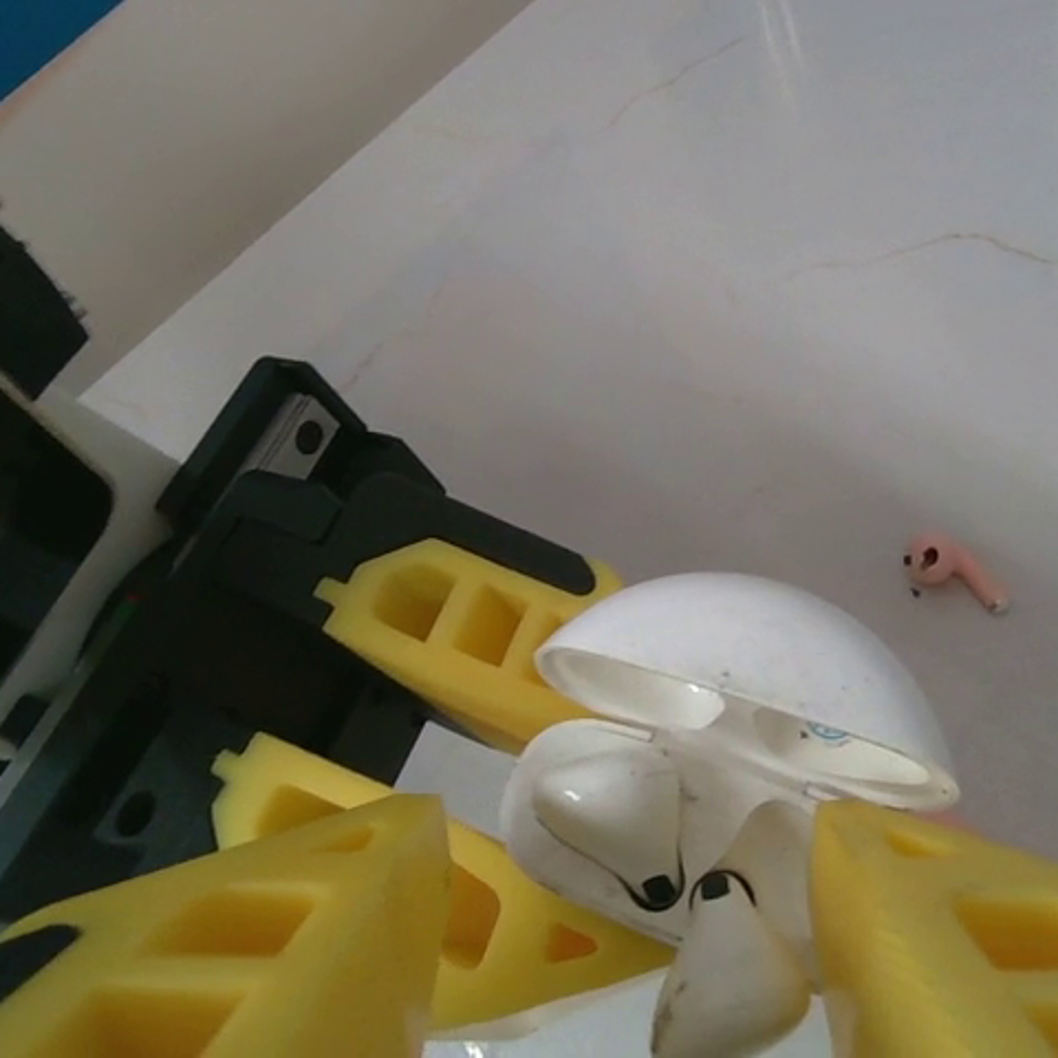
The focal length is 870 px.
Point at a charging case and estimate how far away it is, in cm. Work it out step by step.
Pixel: (781, 710)
Opposite edges: (560, 724), (932, 810)
Apparent size = √((932 − 560)² + (810 − 724)²) = 382 px
Physical size ≈ 4.2 cm
Depth = focal length × physical size / apparent size = 870 × 4.2 / 382 = 9.6 cm
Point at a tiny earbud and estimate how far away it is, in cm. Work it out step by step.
Pixel: (732, 1001)
Opposite edges: (678, 959), (807, 1002)
Apparent size = √((807 − 678)² + (1002 − 959)²) = 136 px
Physical size ≈ 1.3 cm
Depth = focal length × physical size / apparent size = 870 × 1.3 / 136 = 8.3 cm
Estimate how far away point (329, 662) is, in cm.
14.9
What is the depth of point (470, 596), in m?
0.12
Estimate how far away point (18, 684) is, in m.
0.13
